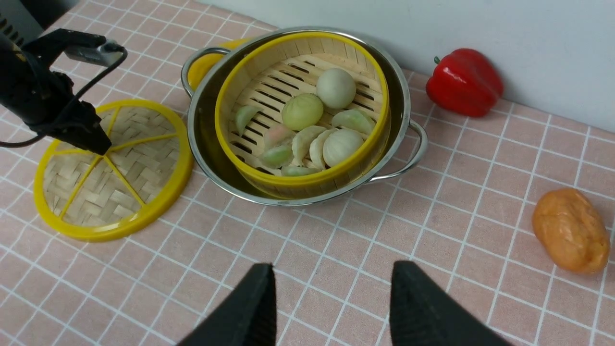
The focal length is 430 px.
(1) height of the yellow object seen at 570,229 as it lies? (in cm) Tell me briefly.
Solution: The yellow object seen at 570,229 stands 5.9 cm high.
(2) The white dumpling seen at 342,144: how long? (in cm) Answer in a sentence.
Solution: The object referred to as the white dumpling seen at 342,144 is roughly 5.0 cm long.
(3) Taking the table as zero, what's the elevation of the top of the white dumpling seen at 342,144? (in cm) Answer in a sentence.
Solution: Measured up from the table, the highest point of the white dumpling seen at 342,144 is at 7.9 cm.
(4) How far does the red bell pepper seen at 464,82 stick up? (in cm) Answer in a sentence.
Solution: The red bell pepper seen at 464,82 rises 7.2 cm from the table.
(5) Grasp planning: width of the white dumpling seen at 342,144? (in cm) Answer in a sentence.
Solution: Edge to edge, the white dumpling seen at 342,144 spans 3.5 cm.
